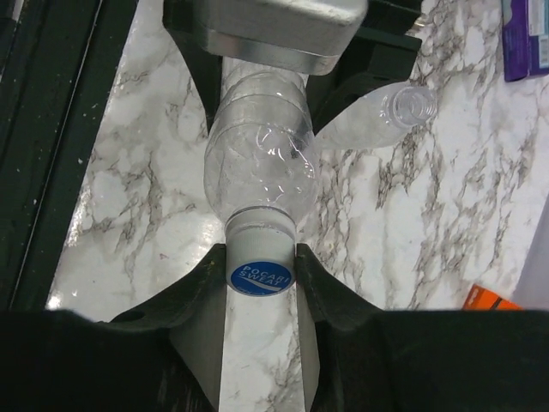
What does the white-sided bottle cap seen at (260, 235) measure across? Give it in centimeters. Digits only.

2.7

